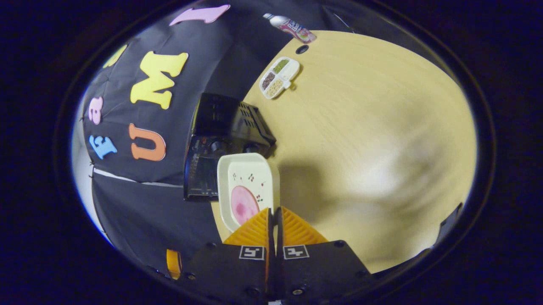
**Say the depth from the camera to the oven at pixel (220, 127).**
24.7 centimeters

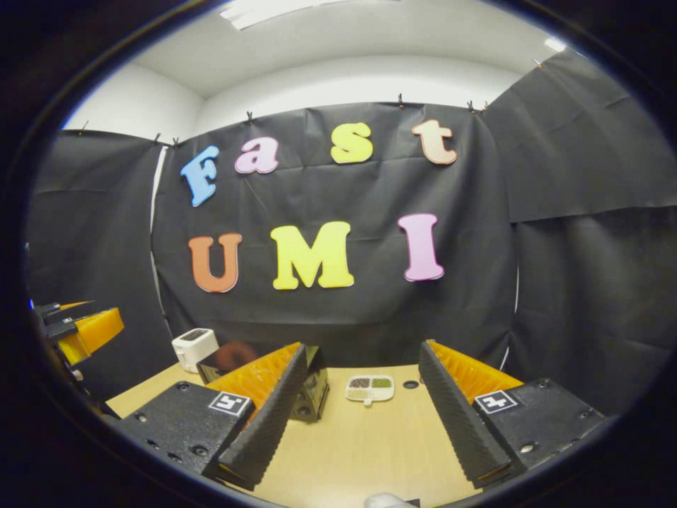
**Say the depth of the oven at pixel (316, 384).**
50.2 centimeters

